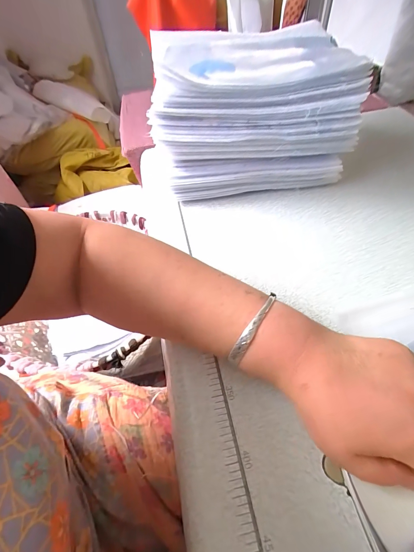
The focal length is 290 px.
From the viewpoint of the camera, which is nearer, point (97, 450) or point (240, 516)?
point (240, 516)

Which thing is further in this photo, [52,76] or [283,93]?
[52,76]

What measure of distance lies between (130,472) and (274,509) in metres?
0.176

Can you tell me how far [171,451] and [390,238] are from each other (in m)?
0.357

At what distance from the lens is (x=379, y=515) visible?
0.639 feet

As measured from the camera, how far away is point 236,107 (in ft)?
1.031

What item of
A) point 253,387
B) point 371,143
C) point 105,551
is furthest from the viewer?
point 371,143

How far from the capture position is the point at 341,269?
32.6cm

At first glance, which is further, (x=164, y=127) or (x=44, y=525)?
(x=164, y=127)

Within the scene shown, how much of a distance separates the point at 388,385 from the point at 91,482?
307 millimetres

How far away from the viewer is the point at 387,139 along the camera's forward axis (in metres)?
0.537

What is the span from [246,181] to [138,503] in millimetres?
399

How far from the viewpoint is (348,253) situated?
341 millimetres

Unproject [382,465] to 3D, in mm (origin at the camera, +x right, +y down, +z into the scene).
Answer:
(113, 123, 187)

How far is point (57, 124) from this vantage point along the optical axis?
1.448m

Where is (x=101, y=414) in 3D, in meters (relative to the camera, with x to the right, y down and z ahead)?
(-0.129, 0.169, 0.352)

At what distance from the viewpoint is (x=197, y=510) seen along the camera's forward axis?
0.671 feet

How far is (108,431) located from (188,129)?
1.181ft

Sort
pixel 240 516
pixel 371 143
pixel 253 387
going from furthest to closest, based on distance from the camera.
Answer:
pixel 371 143 > pixel 253 387 > pixel 240 516

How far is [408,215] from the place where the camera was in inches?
14.88

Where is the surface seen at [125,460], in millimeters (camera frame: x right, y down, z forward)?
(-89, 201, 314)

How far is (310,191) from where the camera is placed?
1.376ft

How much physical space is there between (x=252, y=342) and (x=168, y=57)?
0.364m
